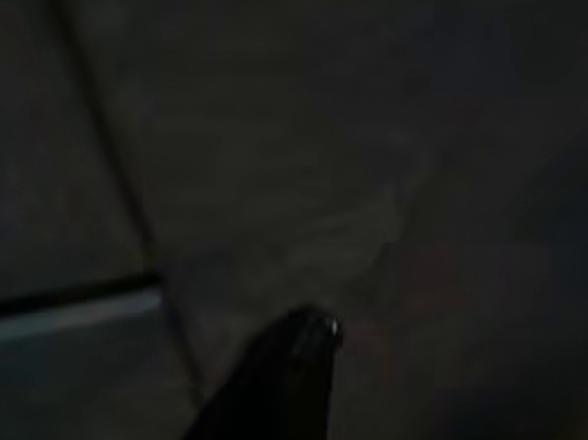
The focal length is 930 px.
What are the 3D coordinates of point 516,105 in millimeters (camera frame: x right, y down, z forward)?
(47, -24, 193)

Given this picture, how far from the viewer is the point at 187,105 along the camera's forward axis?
0.187m

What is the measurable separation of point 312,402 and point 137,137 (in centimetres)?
10.8

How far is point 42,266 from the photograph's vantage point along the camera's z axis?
0.218 m

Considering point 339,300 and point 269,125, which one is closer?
point 269,125

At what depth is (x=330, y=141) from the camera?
197 mm

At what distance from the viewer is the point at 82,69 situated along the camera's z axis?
0.178m

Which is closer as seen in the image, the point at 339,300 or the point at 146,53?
the point at 146,53

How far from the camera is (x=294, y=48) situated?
6.99 inches

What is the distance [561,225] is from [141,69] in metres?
0.110

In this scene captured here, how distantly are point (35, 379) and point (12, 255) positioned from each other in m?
0.045

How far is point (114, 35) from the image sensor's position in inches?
6.82

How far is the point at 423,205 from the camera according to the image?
21.6 centimetres

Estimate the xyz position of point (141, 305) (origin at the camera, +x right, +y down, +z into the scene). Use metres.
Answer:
(-0.035, 0.020, 0.230)

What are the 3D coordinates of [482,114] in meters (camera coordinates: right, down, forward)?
(0.040, -0.022, 0.195)

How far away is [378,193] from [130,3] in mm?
72

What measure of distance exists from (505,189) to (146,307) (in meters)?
0.090

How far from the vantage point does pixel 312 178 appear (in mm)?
206

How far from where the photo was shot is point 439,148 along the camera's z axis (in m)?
0.202
